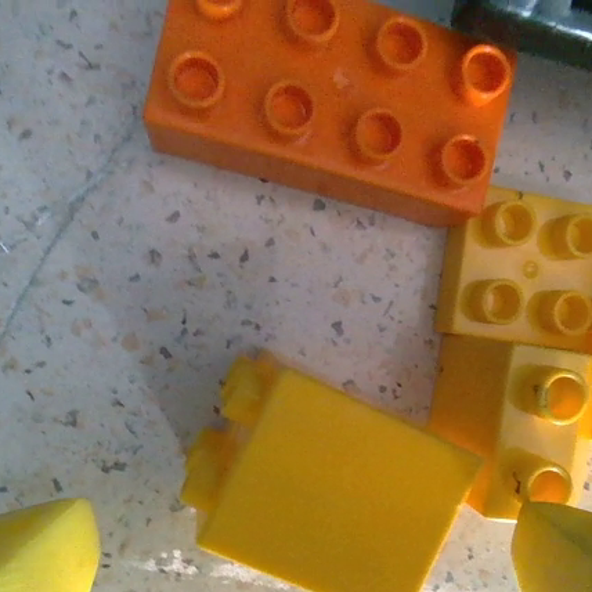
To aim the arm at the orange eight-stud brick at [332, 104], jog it 0 centimetres to the right and 7 centimetres up.
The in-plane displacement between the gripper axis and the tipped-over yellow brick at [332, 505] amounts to 0 centimetres to the right and 1 centimetre up.
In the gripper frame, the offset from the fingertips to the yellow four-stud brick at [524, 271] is 5 centimetres to the right, 3 centimetres up and 4 centimetres forward.
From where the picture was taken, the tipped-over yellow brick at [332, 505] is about 9 centimetres away.
